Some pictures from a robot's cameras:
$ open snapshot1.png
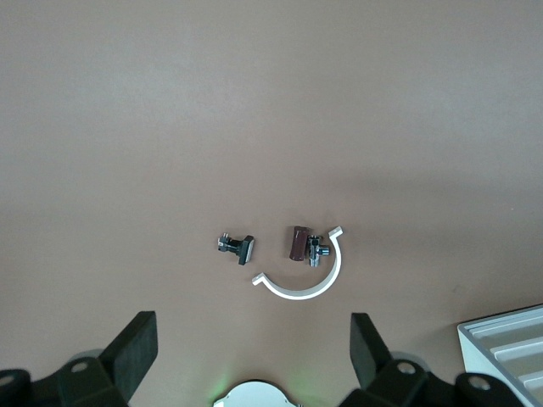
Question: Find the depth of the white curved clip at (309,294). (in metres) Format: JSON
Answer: {"estimate_m": 0.641}

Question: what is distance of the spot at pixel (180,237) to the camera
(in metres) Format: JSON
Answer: {"estimate_m": 0.635}

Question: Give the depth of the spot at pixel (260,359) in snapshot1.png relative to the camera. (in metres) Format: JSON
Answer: {"estimate_m": 0.694}

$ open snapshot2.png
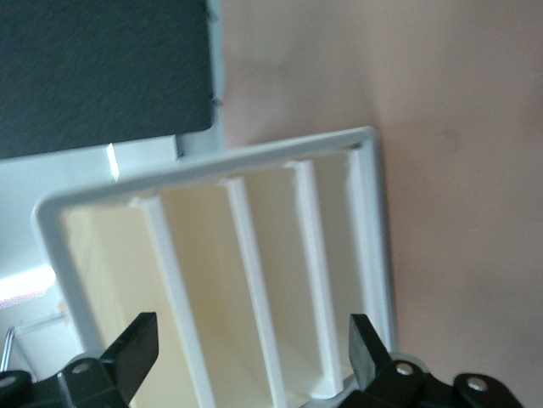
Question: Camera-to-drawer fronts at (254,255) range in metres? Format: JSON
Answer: {"estimate_m": 0.285}

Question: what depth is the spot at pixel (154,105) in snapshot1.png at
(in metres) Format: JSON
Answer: {"estimate_m": 0.579}

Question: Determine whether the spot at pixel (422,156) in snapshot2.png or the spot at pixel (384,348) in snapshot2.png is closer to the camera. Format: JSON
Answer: {"estimate": "spot at pixel (384,348) in snapshot2.png"}

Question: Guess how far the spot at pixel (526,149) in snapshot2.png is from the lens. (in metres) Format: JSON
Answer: {"estimate_m": 0.215}

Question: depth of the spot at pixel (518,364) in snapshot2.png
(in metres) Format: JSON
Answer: {"estimate_m": 0.255}

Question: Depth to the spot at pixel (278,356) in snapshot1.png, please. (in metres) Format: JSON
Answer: {"estimate_m": 0.692}

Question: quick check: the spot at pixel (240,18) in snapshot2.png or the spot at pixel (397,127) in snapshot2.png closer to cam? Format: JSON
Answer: {"estimate": "spot at pixel (397,127) in snapshot2.png"}

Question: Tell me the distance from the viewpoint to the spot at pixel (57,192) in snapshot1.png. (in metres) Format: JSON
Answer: {"estimate_m": 0.618}

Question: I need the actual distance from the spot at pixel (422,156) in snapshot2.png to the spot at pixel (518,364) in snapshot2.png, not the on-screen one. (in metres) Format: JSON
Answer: {"estimate_m": 0.180}

